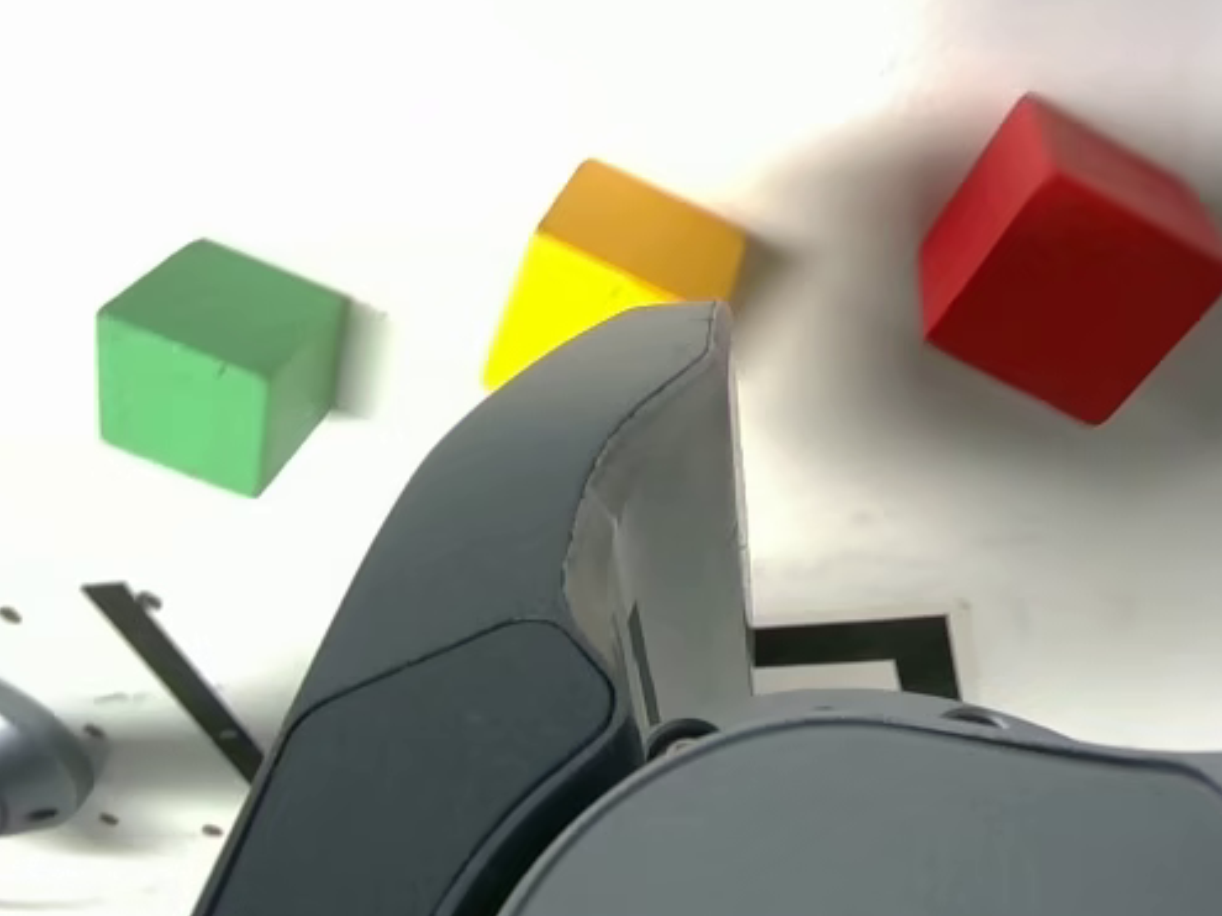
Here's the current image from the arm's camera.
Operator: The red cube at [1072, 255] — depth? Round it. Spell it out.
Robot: seventeen centimetres
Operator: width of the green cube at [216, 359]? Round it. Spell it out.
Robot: six centimetres
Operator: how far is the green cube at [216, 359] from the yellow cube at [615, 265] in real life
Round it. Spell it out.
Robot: ten centimetres
